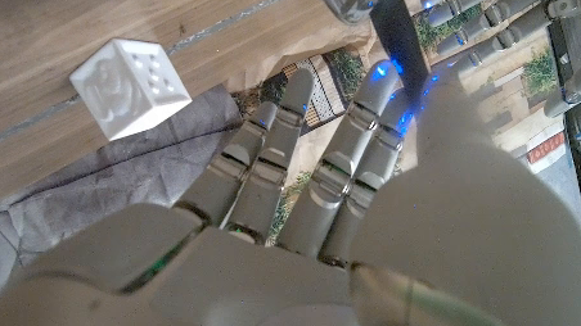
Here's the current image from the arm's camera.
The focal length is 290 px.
which farther pixel (549,85) vs pixel (579,128): Pixel (579,128)
which farther pixel (257,31) vs pixel (166,46): Pixel (257,31)
which farther pixel (566,32) vs pixel (494,13): Pixel (566,32)
estimated 3D distance, pixel (566,32) to pixel (257,31): 185.5cm
depth reading for pixel (332,32): 58.9cm
